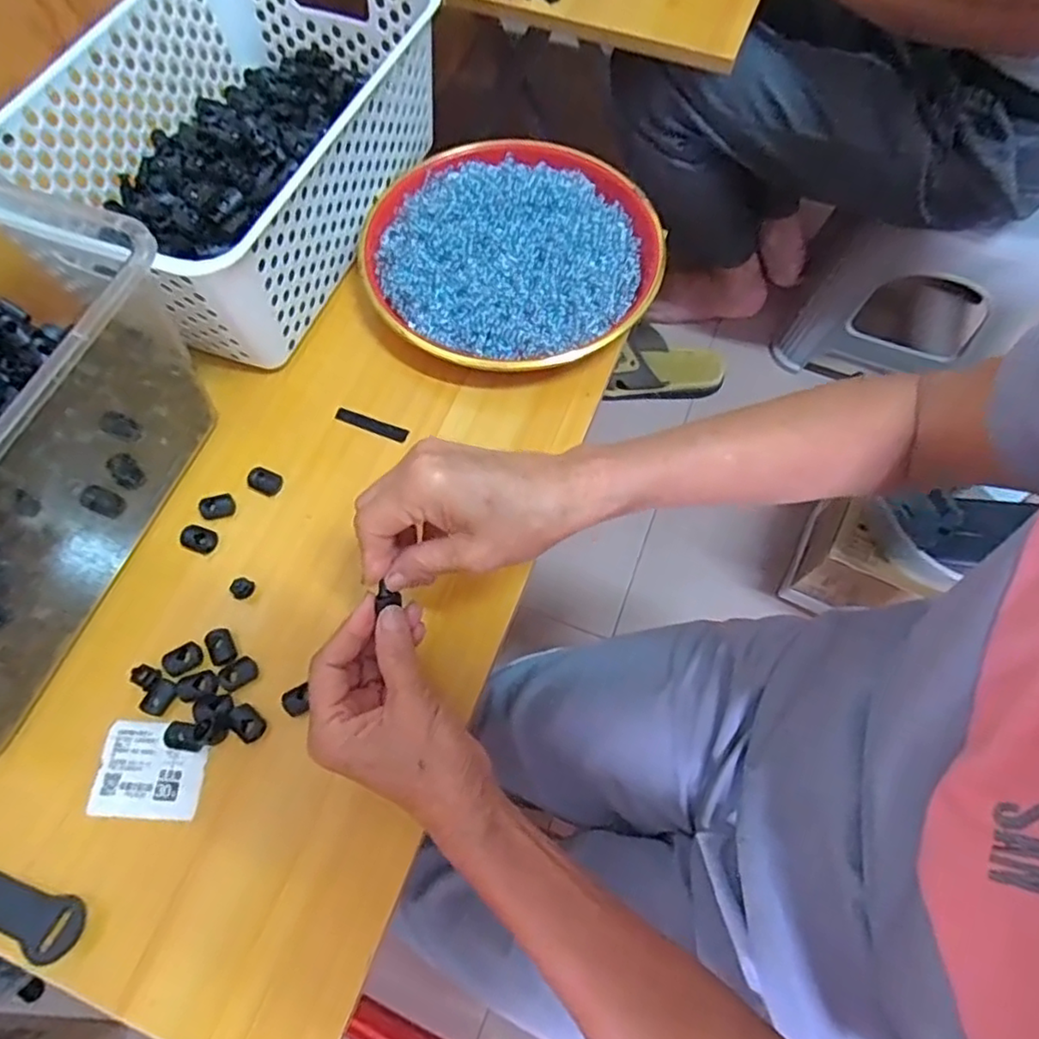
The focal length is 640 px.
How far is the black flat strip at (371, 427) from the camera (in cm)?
44.2
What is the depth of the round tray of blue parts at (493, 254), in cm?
48.0
